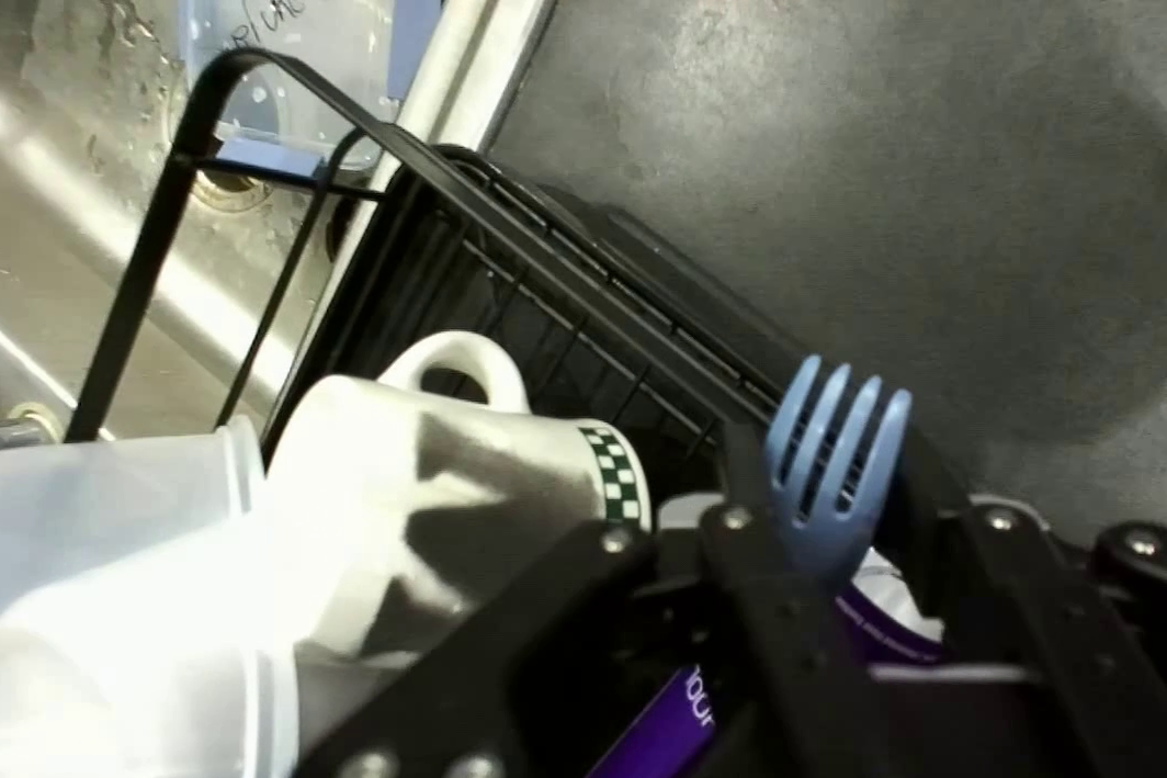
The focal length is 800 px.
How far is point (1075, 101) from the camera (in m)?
0.248
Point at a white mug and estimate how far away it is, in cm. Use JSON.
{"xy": [431, 486], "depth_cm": 20.0}
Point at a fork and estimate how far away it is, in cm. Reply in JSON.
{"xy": [826, 530], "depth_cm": 15.3}
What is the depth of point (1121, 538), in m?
0.121
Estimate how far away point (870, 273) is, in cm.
27.9
